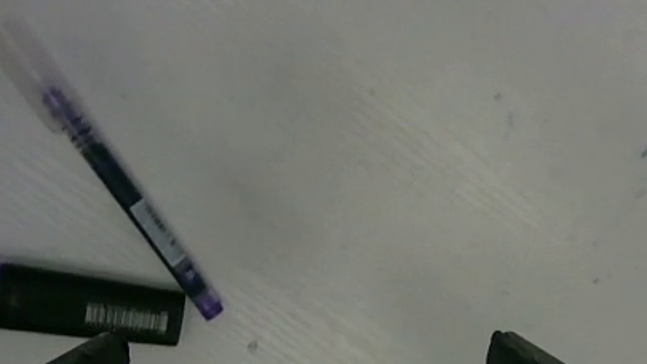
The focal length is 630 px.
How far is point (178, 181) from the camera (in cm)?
26.0
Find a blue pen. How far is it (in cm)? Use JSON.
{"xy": [11, 42], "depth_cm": 23.9}
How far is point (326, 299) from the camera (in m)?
0.281
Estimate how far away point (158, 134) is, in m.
0.255
